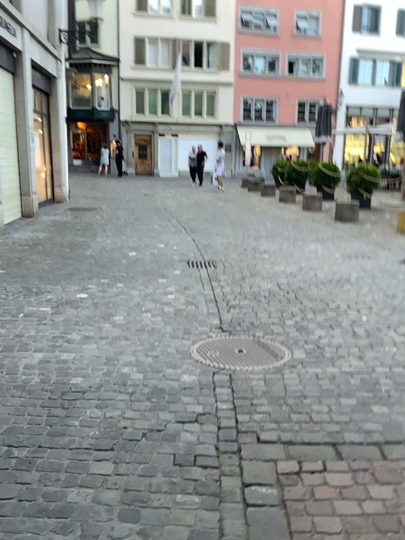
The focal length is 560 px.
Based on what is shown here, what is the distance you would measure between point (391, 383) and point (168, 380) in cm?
135

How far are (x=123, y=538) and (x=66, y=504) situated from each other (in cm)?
31

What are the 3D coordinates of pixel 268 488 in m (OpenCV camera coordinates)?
(0.27, 0.90, 2.28)

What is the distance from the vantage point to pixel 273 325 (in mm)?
4544

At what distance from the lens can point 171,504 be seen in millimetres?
2150

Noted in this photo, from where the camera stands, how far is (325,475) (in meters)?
2.37

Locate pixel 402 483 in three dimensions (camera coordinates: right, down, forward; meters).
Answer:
(0.83, 0.89, 2.30)

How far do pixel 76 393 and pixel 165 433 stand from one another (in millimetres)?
670

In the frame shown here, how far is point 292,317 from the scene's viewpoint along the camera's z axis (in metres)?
4.75

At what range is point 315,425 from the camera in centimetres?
284

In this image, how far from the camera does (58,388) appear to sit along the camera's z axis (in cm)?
319

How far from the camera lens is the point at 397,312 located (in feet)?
15.8

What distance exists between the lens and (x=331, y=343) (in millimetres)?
4085

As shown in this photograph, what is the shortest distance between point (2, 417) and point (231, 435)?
1161 millimetres

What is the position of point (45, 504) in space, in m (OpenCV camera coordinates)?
(-0.60, 0.90, 2.11)

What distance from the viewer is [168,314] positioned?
15.7 feet

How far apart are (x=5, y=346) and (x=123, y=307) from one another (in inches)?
51.9
